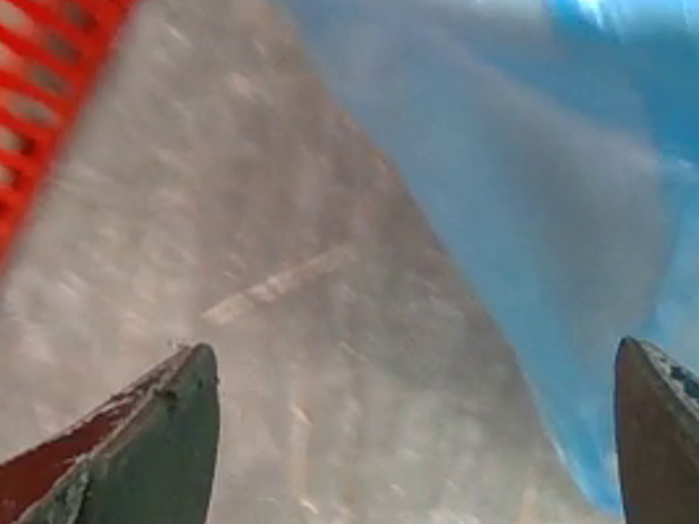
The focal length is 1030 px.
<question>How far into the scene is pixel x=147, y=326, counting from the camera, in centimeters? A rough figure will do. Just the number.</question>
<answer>44</answer>
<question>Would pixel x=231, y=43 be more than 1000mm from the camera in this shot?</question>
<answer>No.</answer>
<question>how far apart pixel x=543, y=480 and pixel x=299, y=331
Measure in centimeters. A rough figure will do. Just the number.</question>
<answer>11</answer>
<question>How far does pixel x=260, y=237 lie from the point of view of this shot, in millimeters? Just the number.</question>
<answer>432</answer>
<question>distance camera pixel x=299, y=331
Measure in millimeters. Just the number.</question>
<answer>421</answer>
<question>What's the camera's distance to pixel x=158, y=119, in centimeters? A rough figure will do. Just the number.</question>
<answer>46</answer>
